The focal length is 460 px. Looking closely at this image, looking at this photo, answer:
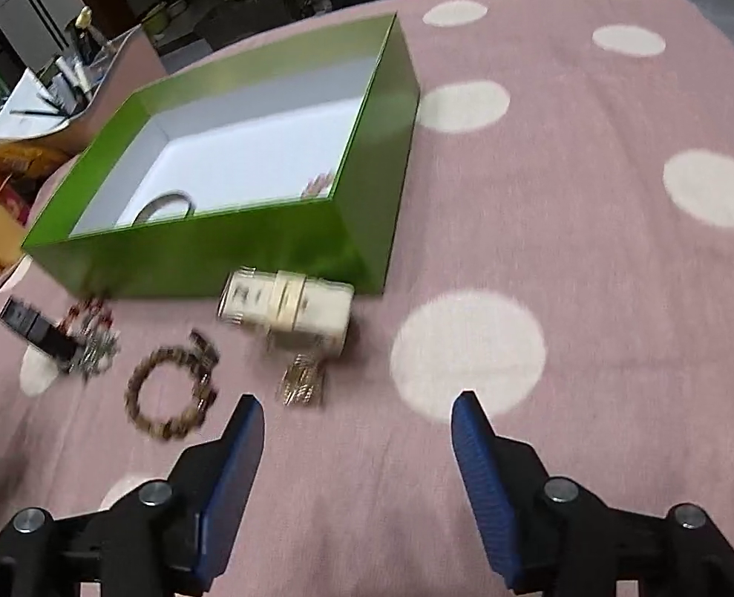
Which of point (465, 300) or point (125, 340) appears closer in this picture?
point (465, 300)

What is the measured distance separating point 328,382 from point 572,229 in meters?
0.153

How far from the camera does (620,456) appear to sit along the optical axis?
16.0 cm

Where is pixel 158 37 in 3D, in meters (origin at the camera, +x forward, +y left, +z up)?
(2.560, 1.449, 1.808)

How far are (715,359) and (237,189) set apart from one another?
0.333m

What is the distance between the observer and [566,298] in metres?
0.209

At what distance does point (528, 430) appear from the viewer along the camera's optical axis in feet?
0.593

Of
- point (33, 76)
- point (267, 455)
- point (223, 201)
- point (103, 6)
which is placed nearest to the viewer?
point (267, 455)

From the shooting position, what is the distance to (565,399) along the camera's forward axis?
18.2cm

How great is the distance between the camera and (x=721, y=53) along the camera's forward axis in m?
0.277

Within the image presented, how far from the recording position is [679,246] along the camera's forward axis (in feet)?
0.661

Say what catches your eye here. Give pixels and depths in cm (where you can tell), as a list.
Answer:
- brown bracelet (170, 388)
- cloth-covered table (627, 325): 19.0 cm

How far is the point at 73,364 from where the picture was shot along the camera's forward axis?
0.280m

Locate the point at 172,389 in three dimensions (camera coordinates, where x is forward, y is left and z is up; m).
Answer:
(0.251, 0.115, -0.054)

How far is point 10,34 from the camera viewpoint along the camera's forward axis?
193.3cm

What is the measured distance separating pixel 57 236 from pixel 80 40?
15.12 inches

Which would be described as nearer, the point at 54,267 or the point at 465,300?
the point at 465,300

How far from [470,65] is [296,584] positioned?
390 mm
